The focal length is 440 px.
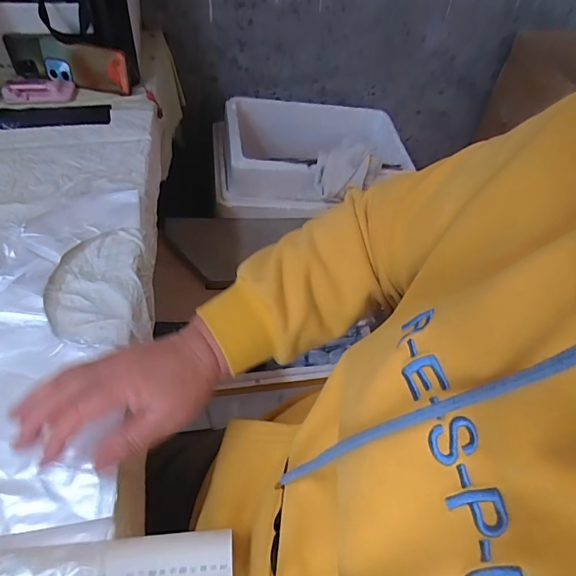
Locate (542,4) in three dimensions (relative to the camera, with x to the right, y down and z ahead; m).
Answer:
(0.594, -0.664, 1.003)

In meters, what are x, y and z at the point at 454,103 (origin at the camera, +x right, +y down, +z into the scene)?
(0.452, -0.500, 1.168)

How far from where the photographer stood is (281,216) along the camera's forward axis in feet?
3.225

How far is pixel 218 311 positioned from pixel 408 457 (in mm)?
208

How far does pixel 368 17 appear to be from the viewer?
3.278ft

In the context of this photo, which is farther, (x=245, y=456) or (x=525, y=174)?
(x=245, y=456)

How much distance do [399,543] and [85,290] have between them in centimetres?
41.8

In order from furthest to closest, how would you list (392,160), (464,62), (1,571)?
(464,62)
(392,160)
(1,571)

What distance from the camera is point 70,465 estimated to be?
0.368 metres

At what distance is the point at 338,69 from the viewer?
1.153 meters

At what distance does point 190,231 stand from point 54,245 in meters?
0.399

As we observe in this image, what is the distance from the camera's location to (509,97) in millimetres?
1117

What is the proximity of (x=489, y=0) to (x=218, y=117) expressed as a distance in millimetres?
706

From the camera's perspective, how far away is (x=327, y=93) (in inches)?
47.72

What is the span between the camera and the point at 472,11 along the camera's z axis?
3.289 feet

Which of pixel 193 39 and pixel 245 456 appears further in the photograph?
pixel 193 39

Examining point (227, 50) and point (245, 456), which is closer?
point (245, 456)

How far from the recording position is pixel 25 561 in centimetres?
30.2

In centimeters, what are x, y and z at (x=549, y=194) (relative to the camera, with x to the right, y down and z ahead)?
(13.0, -4.6, 21.4)

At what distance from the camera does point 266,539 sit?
32.2cm

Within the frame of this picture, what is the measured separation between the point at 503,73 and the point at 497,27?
0.118 metres

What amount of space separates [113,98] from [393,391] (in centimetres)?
71.8

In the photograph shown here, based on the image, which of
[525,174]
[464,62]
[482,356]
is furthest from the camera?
[464,62]
